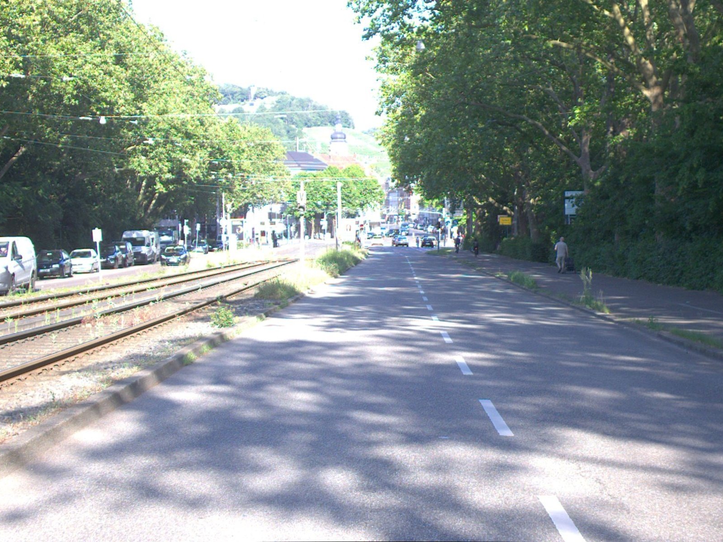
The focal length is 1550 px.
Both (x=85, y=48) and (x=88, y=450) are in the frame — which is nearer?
(x=88, y=450)

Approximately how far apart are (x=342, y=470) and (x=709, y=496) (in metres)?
2.52

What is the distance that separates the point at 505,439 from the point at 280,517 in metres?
4.12

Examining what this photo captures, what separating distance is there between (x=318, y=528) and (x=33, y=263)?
43.4 metres

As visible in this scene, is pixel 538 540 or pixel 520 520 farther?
pixel 520 520

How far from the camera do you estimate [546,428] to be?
13330 mm

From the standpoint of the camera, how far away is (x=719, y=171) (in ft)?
124

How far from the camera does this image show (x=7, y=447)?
34.5ft

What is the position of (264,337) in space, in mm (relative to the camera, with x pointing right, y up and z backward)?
(-1628, -1106, -25877)

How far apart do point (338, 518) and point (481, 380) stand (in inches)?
369

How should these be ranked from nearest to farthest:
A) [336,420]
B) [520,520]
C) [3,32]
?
[520,520], [336,420], [3,32]

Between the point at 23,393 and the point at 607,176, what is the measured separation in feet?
203

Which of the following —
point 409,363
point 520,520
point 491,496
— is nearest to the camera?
point 520,520

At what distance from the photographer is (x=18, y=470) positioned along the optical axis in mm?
10061

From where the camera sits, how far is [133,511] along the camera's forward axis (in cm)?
898

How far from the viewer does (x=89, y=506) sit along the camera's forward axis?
30.1ft

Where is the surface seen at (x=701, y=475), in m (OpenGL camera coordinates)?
(2.35, -1.41, -10.69)

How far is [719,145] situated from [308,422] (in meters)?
26.6

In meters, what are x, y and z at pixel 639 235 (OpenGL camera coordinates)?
(11.45, 1.47, -63.58)

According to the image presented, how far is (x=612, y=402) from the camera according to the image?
15738 millimetres

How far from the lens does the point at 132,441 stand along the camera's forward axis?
12.2 metres

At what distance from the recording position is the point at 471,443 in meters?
12.3
